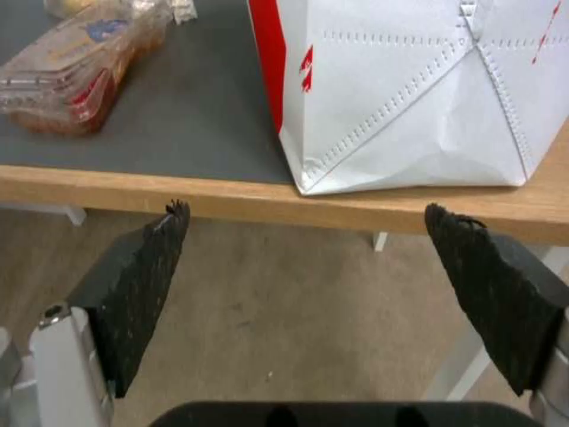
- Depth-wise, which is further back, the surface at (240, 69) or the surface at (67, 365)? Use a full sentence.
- Of the surface at (240, 69) and the surface at (67, 365), the more distant from the viewpoint is the surface at (240, 69).
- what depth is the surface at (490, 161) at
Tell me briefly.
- The surface at (490, 161) sits 230 mm from the camera.
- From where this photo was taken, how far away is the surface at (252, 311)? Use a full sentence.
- The photo places the surface at (252, 311) at a depth of 1046 mm.
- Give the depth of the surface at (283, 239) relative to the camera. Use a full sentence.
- The distance between the lens and the surface at (283, 239) is 1203 mm.
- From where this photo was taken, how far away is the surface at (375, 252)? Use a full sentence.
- The photo places the surface at (375, 252) at a depth of 1193 mm.
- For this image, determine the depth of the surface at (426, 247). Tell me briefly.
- The scene depth at the surface at (426, 247) is 1229 mm.
